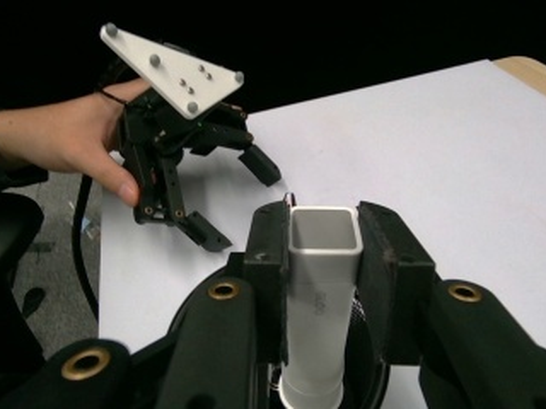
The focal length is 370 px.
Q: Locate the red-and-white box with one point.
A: I don't see a red-and-white box.
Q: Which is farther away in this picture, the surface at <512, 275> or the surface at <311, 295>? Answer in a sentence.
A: Of the surface at <512, 275> and the surface at <311, 295>, the one sitting further away is the surface at <512, 275>.
